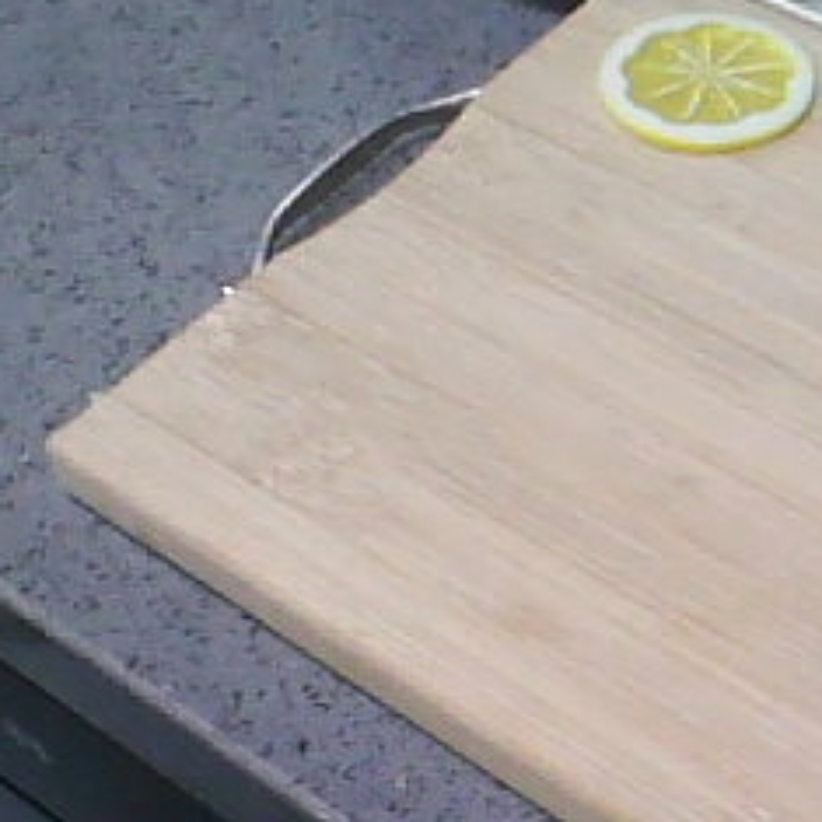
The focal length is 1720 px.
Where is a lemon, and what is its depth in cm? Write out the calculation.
Pixel: (697, 78)
Edges: (599, 83), (813, 83)
Size in pixels = 813 - 599 = 214 px
Physical size ~ 5.7 cm
Distance from the camera = focal length * physical size / size in pixels = 1720 * 5.7 / 214 = 45.8 cm
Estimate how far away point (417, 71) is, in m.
0.50
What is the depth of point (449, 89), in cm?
49.3
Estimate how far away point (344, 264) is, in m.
0.43
